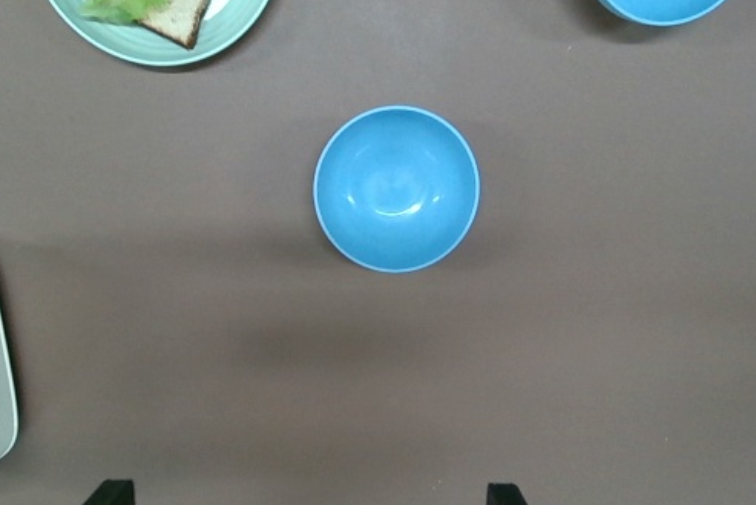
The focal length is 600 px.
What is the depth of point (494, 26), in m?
0.501
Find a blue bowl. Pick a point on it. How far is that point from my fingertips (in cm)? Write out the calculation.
Where the fingertips would meet: pixel (314, 495), depth: about 16.4 cm
Blue bowl: pixel (396, 186), depth: about 51.3 cm
Ahead = object depth - fingertip depth = 51.3 - 16.4 = 34.9 cm
Right of the fingertips: about 4.9 cm
Down from the fingertips: about -13.5 cm
Distance = sqrt(ahead^2 + right^2 + down^2) = sqrt(34.9^2 + 4.9^2 + (-13.5)^2) = 37.7 cm
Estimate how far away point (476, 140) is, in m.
0.524
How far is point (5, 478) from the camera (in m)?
0.598
